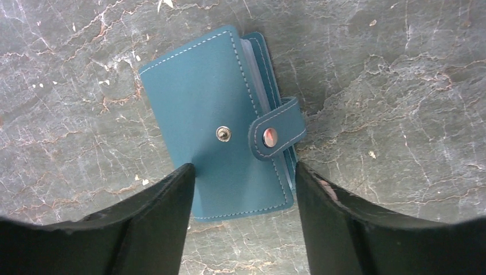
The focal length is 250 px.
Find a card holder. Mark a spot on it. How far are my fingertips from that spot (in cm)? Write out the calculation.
Where the fingertips would meet: pixel (243, 169), depth ≈ 14.9 cm
Card holder: pixel (233, 127), depth ≈ 13.1 cm
Ahead = object depth - fingertip depth = 13.1 - 14.9 = -1.8 cm
Right of the fingertips ≈ -0.5 cm
Down from the fingertips ≈ -2.4 cm
Distance = √(ahead² + right² + down²) = √((-1.8)² + (-0.5)² + (-2.4)²) = 3.0 cm
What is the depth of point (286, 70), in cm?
15.0
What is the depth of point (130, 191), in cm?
19.7
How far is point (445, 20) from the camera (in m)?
0.13
